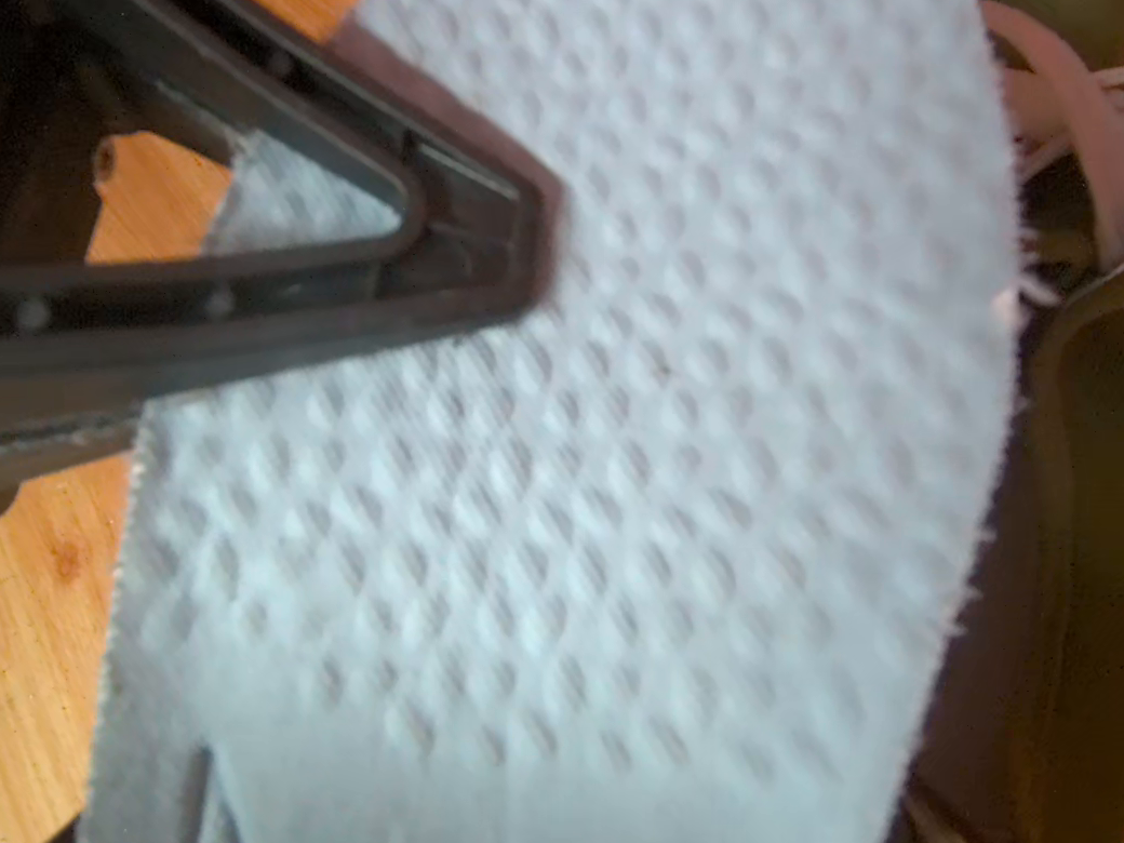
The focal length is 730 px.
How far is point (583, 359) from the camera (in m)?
0.074
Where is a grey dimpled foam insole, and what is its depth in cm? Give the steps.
Position in the image: (534, 605)
Opposite edges: (256, 381), (989, 490)
Apparent size = √((989 − 256)² + (490 − 381)²) = 741 px
Physical size ≈ 7.0 cm
Depth = focal length × physical size / apparent size = 730 × 7.0 / 741 = 6.9 cm
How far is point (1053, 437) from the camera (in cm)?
15.1
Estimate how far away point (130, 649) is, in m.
0.070
